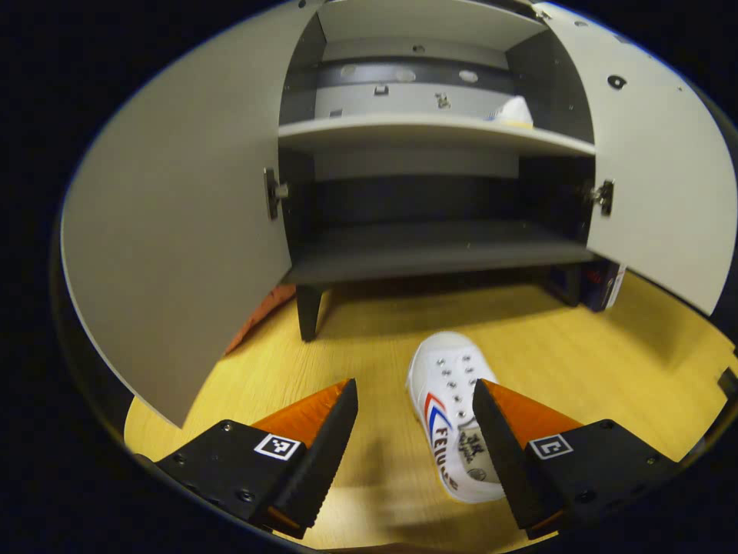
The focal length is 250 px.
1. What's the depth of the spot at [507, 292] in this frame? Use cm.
Looks like 39.1 cm.
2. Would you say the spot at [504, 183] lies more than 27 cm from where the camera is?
Yes
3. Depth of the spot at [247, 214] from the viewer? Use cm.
Roughly 18.1 cm from the viewpoint.
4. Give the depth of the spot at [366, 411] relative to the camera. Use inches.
About 8.6 in.
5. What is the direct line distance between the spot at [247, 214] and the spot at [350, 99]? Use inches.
17.4 in or so.
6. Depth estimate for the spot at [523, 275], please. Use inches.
17.2 in, roughly.
